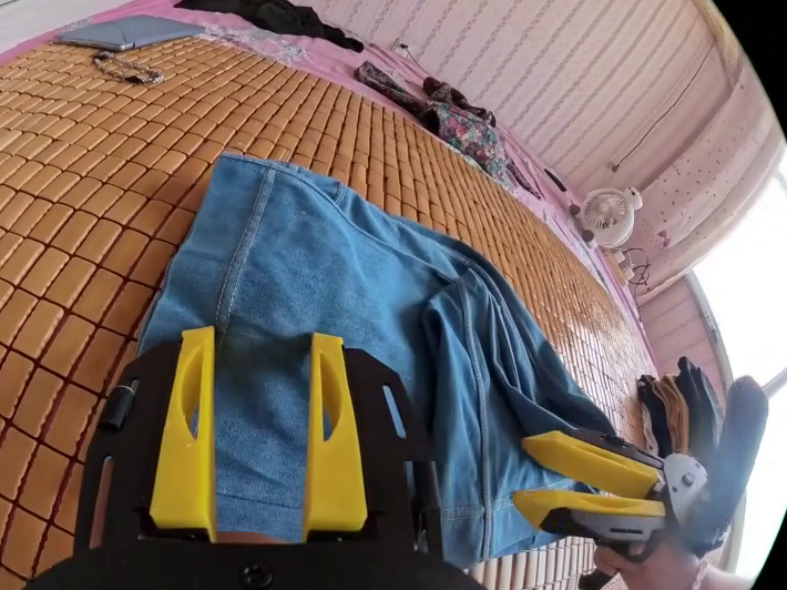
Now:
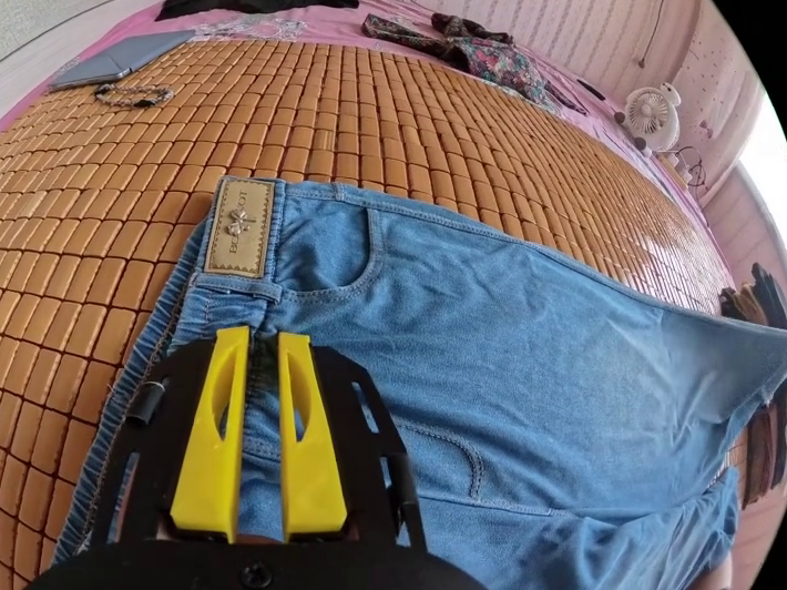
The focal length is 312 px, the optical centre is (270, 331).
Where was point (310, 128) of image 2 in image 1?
[272, 143]
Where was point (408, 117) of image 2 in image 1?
[363, 156]
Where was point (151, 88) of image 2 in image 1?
[145, 68]
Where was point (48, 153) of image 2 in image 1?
[34, 98]
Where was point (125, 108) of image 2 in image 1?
[116, 78]
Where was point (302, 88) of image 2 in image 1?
[278, 107]
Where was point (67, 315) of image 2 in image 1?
[7, 244]
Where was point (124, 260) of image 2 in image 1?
[72, 209]
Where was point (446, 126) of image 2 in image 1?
[394, 173]
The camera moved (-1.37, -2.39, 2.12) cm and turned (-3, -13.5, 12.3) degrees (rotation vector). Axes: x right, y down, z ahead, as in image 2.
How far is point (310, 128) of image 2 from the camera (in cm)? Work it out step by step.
Match in image 1: (272, 143)
Lens distortion: too large to triangulate
Depth by eye ≈ 27.0 cm
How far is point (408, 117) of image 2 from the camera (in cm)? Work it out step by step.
Match in image 1: (363, 156)
Lens distortion: too large to triangulate
Depth by eye ≈ 28.5 cm
